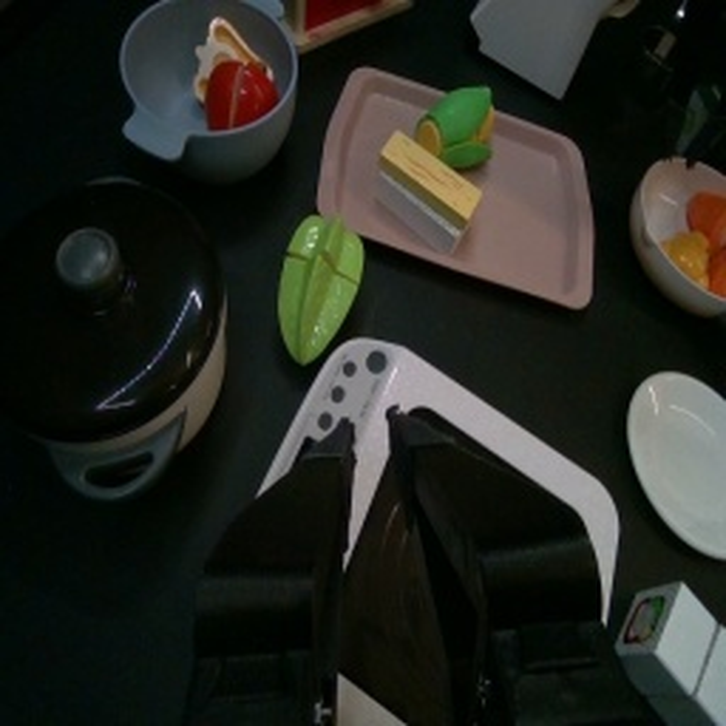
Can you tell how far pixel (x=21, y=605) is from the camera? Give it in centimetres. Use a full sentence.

Relative to the camera, pixel (x=21, y=605) sits at a depth of 23.3 cm.

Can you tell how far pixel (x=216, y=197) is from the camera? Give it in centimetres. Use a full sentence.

Relative to the camera, pixel (x=216, y=197) sits at a depth of 34.5 cm.

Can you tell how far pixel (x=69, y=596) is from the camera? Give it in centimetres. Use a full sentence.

Relative to the camera, pixel (x=69, y=596) sits at a depth of 23.7 cm.

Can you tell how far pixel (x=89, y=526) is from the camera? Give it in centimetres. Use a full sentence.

Relative to the camera, pixel (x=89, y=526) sits at a depth of 25.0 cm.

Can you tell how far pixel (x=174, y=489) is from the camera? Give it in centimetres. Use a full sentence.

Relative to the camera, pixel (x=174, y=489) sits at a depth of 26.3 cm.

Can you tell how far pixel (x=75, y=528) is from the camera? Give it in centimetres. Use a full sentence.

Relative to the camera, pixel (x=75, y=528) sits at a depth of 24.8 cm.

